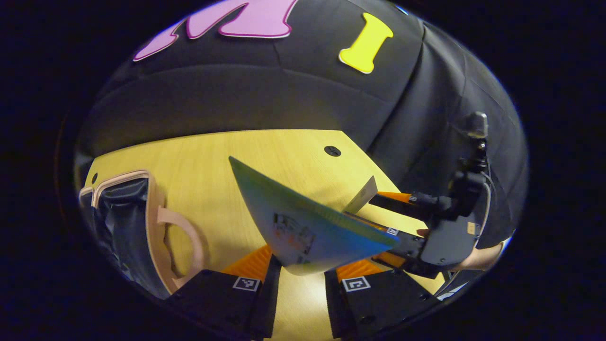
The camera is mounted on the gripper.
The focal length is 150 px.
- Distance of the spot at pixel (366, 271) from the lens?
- About 74 millimetres.
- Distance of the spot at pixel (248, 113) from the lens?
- About 355 millimetres.
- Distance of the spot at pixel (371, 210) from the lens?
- About 326 millimetres.
